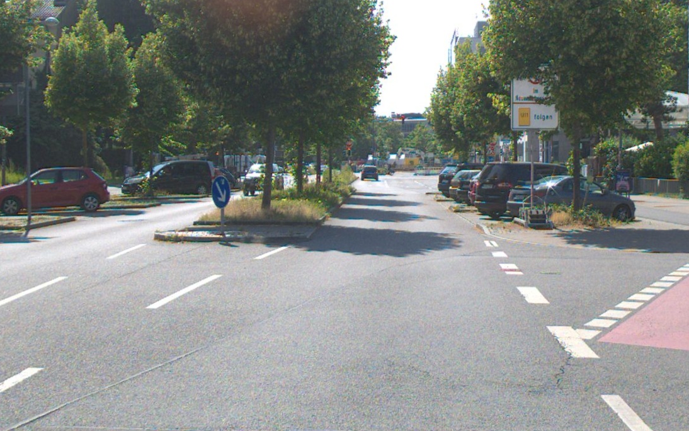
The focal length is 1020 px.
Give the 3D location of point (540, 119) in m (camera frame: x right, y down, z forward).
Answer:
(4.98, -2.32, 25.51)

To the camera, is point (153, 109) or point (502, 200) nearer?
point (502, 200)

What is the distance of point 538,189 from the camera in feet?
91.0

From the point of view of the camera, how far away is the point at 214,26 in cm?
2541

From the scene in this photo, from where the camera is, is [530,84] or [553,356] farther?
[530,84]

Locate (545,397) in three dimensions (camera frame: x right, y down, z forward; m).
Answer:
(1.35, 1.16, 6.79)

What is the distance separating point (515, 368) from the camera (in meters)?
7.85

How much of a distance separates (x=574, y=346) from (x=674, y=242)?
13050 millimetres

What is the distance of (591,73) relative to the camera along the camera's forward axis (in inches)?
972

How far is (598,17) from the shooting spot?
24238 millimetres

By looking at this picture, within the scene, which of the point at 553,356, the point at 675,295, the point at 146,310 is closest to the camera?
the point at 553,356

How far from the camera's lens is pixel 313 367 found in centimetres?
777

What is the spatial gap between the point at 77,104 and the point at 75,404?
31980mm

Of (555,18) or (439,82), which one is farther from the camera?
(439,82)

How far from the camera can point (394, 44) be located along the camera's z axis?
2705cm

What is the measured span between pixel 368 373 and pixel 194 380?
125 cm

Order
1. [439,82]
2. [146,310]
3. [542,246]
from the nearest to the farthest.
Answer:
[146,310] → [542,246] → [439,82]

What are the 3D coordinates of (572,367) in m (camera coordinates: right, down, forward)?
(1.77, 1.13, 7.86)

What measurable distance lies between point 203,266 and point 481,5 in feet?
42.5

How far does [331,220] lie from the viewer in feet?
90.4

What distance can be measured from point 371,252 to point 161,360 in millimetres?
9900

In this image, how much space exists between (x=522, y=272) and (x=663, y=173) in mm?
39482

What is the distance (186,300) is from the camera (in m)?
11.2
